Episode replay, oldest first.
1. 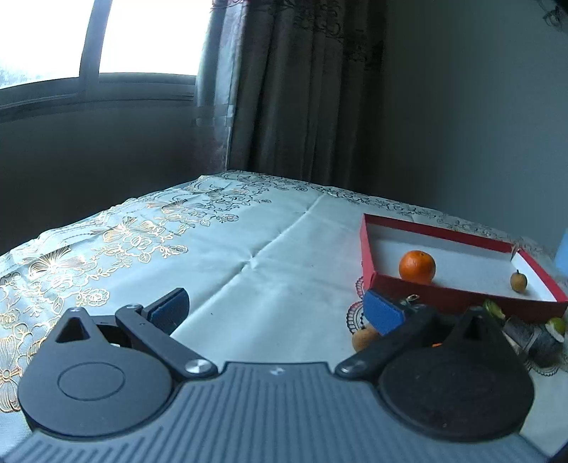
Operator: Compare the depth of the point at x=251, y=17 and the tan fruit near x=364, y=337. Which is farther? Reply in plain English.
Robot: Measured from the camera, the farther of the point at x=251, y=17 and the tan fruit near x=364, y=337 is the point at x=251, y=17.
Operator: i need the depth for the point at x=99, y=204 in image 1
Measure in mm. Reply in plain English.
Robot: Looking through the camera, the point at x=99, y=204 in image 1 is about 679 millimetres away.
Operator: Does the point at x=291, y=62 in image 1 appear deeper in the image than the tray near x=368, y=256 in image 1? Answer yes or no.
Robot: Yes.
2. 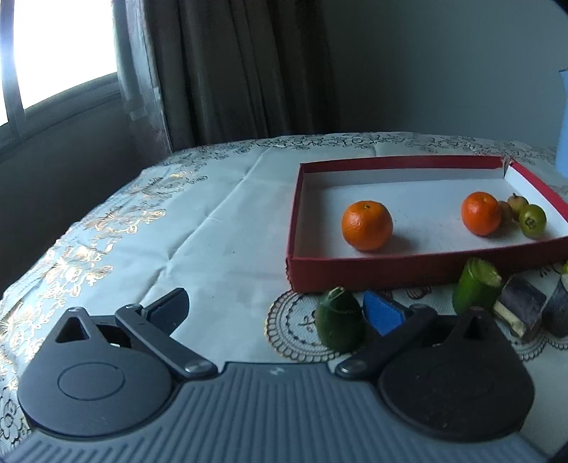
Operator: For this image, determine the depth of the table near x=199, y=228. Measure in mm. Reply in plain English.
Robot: Seen from the camera, the table near x=199, y=228 lies at a depth of 291 millimetres.
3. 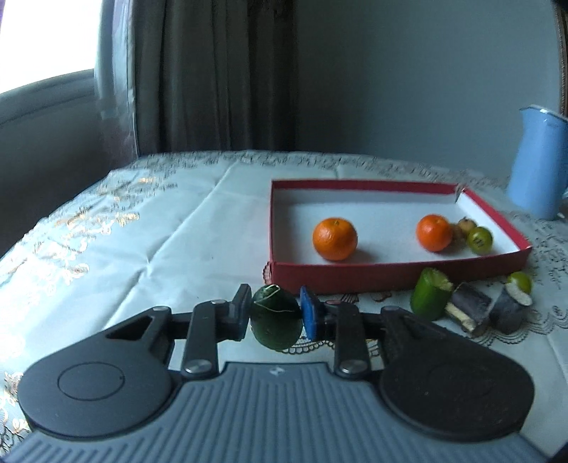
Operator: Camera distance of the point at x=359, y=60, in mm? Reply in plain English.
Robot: From the lens, the point at x=359, y=60 is about 965 millimetres away.
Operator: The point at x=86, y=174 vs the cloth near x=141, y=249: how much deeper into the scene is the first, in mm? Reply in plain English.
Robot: The depth of the point at x=86, y=174 exceeds that of the cloth near x=141, y=249 by 372 millimetres.
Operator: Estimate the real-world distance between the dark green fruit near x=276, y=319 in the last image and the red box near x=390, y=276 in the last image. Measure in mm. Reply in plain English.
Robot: A straight line from the dark green fruit near x=276, y=319 in the last image to the red box near x=390, y=276 in the last image would be 124 millimetres long.
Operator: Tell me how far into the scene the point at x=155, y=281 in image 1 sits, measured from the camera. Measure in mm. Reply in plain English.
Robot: Seen from the camera, the point at x=155, y=281 in image 1 lies at a depth of 237 millimetres.
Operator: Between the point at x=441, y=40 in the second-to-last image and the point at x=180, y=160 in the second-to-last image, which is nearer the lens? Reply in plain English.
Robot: Of the point at x=180, y=160 in the second-to-last image and the point at x=441, y=40 in the second-to-last image, nearest the camera position is the point at x=180, y=160 in the second-to-last image.
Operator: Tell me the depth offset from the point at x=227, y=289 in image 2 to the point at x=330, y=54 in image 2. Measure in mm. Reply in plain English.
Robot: The depth offset of the point at x=330, y=54 in image 2 relative to the point at x=227, y=289 in image 2 is 831 millimetres.
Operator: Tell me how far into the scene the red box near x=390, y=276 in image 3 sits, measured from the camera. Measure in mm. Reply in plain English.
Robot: Along the camera's viewing axis, the red box near x=390, y=276 in image 3 is 203 millimetres out.
